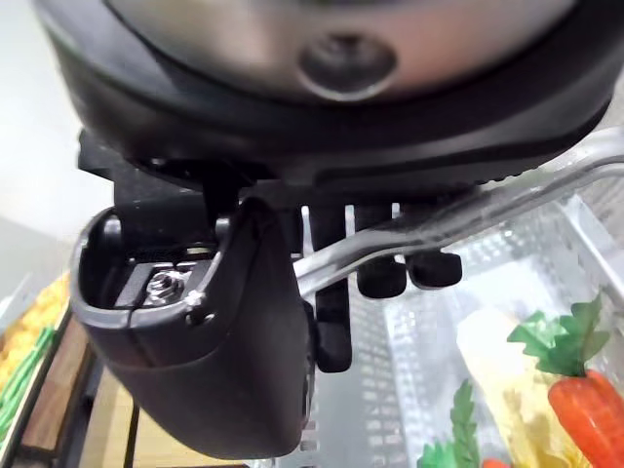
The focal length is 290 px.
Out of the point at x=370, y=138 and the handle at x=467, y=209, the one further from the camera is the handle at x=467, y=209.
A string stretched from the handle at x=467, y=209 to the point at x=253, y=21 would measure 9 centimetres.
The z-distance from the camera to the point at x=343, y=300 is 13 centimetres.
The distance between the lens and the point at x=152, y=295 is 5 centimetres.
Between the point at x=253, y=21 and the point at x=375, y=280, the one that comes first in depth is the point at x=253, y=21.
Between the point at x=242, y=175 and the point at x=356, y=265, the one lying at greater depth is the point at x=356, y=265.
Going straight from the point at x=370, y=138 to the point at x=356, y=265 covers 8 centimetres.
